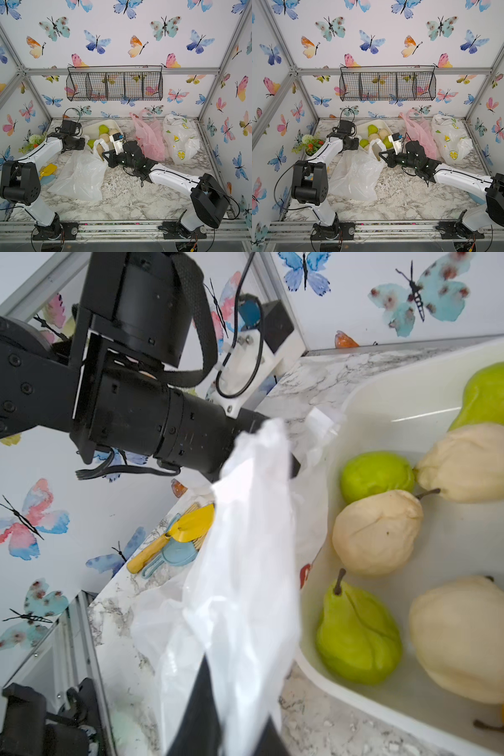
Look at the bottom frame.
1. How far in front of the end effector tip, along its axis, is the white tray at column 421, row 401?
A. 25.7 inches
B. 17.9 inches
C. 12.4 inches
C.
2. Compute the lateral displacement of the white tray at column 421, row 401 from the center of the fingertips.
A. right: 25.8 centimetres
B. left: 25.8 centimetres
A.
